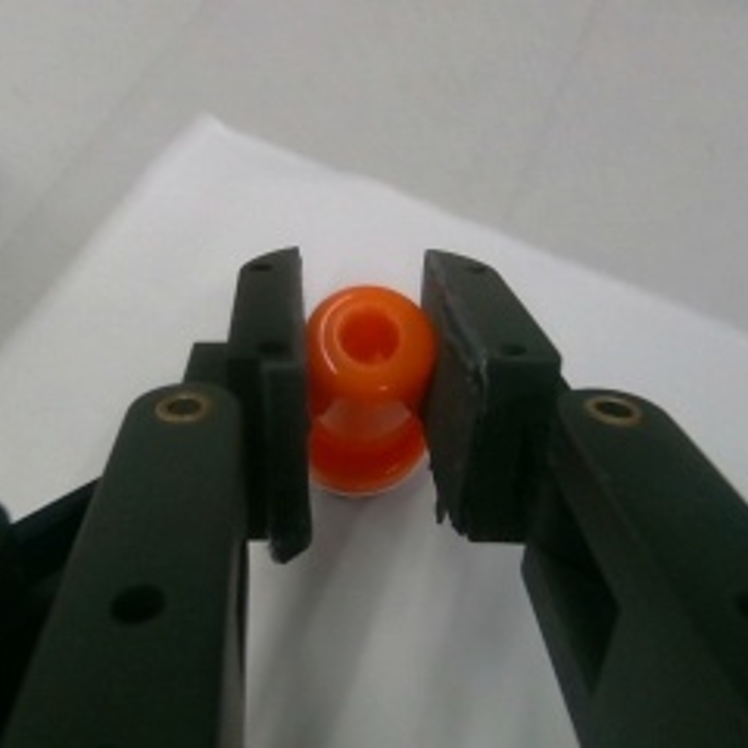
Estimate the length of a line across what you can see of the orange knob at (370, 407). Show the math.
True size ≈ 3.3 cm
Opposite edges: (370, 288), (370, 493)
Apparent size = 493 - 288 = 205 px
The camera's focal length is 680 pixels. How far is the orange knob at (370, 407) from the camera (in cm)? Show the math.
Distance from the camera = focal length × true size / apparent size = 680 × 3.3 / 205 = 10.9 cm
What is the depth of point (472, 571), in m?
0.11
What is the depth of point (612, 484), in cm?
6.4
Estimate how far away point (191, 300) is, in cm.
13.4
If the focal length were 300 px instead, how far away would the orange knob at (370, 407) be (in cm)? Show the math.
Distance from the camera = focal length × true size / apparent size = 300 × 3.3 / 205 = 4.8 cm
